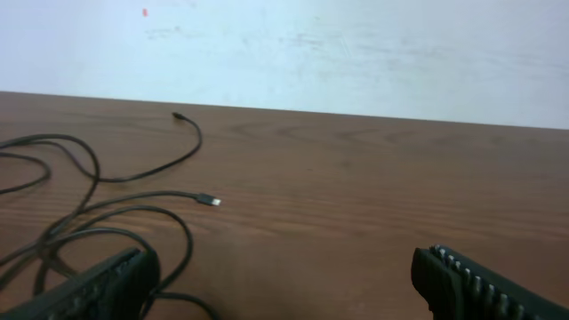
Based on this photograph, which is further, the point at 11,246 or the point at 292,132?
the point at 292,132

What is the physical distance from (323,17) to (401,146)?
27.7cm

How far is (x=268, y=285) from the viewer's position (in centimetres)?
26.7

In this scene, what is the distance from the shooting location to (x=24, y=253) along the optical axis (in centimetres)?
26.8

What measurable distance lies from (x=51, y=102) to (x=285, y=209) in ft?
1.662

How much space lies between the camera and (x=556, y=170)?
51.7 cm

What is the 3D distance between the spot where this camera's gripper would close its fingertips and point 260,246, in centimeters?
21.8

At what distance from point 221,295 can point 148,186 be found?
185 millimetres

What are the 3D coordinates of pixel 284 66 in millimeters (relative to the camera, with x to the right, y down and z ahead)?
(-6, -187, 567)

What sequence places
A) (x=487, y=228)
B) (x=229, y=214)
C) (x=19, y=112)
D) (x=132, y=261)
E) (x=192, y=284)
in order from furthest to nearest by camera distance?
1. (x=19, y=112)
2. (x=487, y=228)
3. (x=229, y=214)
4. (x=192, y=284)
5. (x=132, y=261)

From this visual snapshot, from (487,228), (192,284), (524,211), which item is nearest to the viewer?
(192,284)

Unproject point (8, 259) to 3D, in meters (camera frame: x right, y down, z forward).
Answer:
(-0.254, 0.089, 0.261)

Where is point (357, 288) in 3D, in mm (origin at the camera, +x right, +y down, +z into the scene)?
(68, 121, 274)

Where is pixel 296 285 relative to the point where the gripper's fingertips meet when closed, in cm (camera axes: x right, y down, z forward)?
(1.0, 8.3, 17.5)

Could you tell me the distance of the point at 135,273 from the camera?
0.280 feet

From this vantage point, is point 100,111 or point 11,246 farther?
point 100,111

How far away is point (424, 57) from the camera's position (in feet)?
1.897

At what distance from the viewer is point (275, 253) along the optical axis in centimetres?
29.9

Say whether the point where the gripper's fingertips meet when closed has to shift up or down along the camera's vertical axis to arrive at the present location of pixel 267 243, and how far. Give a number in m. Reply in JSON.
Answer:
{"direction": "down", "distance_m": 0.054}

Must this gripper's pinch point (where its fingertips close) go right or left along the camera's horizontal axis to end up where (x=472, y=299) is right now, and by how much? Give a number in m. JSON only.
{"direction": "right", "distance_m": 0.046}

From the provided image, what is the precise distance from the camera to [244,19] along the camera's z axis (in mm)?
520

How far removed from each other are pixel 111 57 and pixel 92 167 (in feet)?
0.855

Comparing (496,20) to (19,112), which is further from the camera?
(496,20)

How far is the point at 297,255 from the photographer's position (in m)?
0.300

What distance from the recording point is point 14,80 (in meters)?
0.544

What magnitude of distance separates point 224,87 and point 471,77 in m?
0.520
